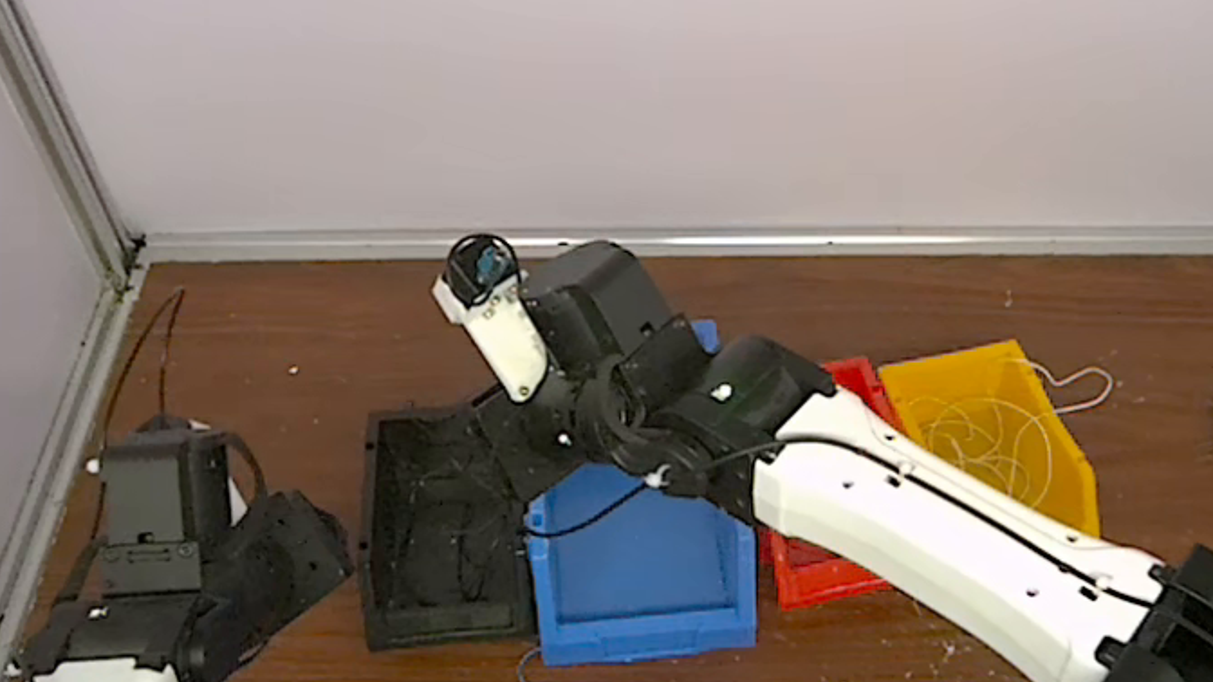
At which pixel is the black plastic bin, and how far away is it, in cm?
(446, 515), 103.8 cm
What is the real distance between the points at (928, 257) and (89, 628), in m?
0.851
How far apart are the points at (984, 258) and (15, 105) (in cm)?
87.1
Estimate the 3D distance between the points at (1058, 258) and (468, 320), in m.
0.687
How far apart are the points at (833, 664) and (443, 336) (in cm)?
40.0
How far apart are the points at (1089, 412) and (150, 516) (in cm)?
67.8
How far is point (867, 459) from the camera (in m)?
0.598
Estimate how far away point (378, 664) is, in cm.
95.8
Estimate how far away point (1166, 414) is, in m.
1.121
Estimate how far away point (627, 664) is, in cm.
96.7
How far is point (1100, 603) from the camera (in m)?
0.544
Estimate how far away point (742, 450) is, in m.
0.605
